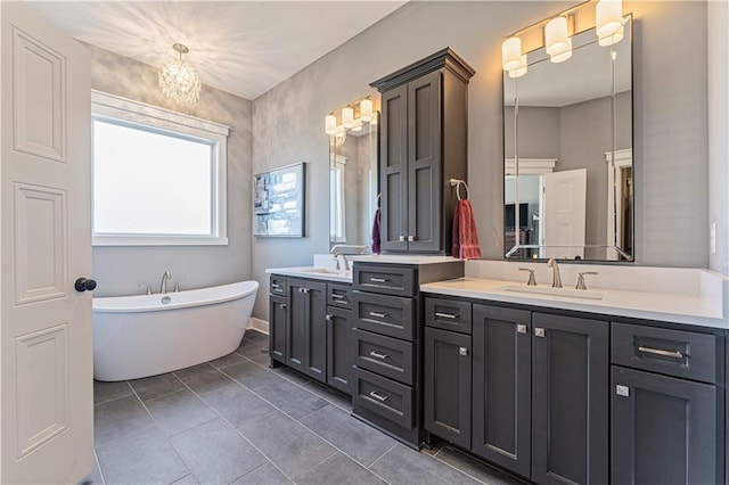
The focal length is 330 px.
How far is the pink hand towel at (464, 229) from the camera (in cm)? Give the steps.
Edge pixels: (466, 199), (466, 259)
Actual span ≈ 38.0 cm
Span in pixels = 259 - 199 = 60 px
Depth = focal length × actual span / span in pixels = 330 × 38.0 / 60 = 209.0 cm
